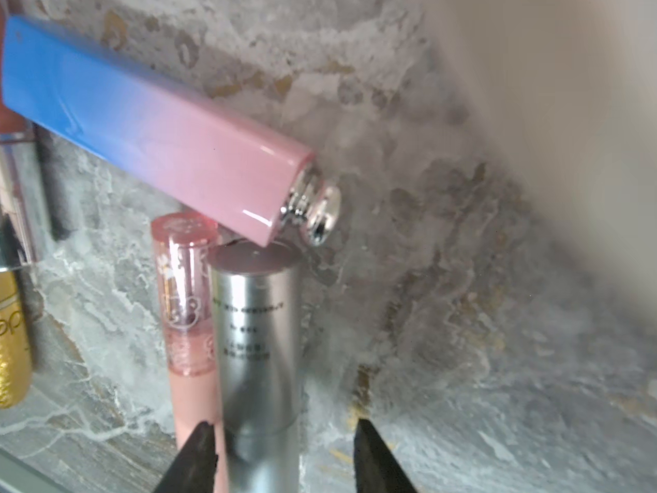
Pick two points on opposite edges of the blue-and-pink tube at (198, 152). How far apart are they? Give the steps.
Physical size ≈ 8.1 cm
Edges: (3, 55), (336, 221)
Apparent size = √((336 - 3)² + (221 - 55)²) = 372 px
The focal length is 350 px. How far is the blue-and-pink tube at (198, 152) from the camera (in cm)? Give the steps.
Depth = focal length · physical size / apparent size = 350 · 8.1 / 372 = 7.6 cm
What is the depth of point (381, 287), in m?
0.090
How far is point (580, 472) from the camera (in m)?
0.092
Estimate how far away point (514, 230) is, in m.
0.078
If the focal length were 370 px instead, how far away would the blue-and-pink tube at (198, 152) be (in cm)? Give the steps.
Depth = focal length · physical size / apparent size = 370 · 8.1 / 372 = 8.1 cm
